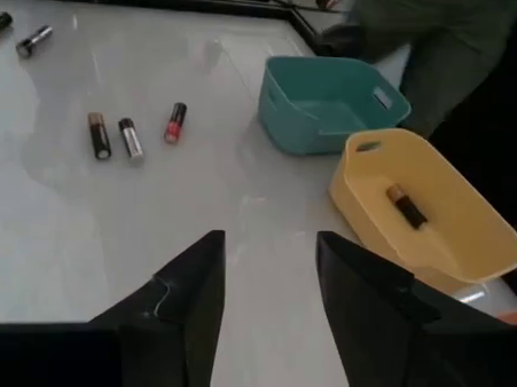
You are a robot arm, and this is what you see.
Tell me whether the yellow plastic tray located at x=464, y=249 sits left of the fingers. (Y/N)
N
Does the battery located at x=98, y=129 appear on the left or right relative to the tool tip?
Left
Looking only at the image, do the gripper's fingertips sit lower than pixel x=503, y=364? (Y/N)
N
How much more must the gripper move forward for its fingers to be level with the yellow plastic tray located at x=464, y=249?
19.4 centimeters
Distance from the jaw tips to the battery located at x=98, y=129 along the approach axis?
22.6 centimeters
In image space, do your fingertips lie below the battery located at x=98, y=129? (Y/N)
Y
